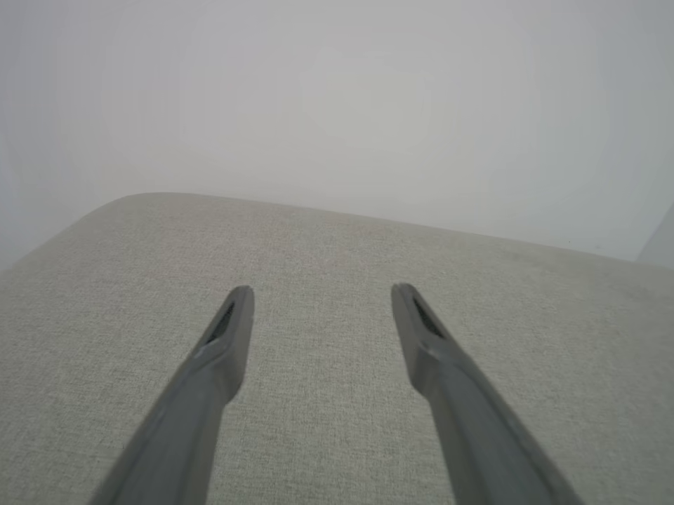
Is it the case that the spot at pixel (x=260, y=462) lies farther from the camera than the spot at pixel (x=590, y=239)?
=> No.
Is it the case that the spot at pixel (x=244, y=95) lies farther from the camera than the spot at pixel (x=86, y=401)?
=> Yes.
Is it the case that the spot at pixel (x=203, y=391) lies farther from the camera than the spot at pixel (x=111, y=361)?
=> No.
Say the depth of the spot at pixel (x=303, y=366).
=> Depth: 9.8 inches.
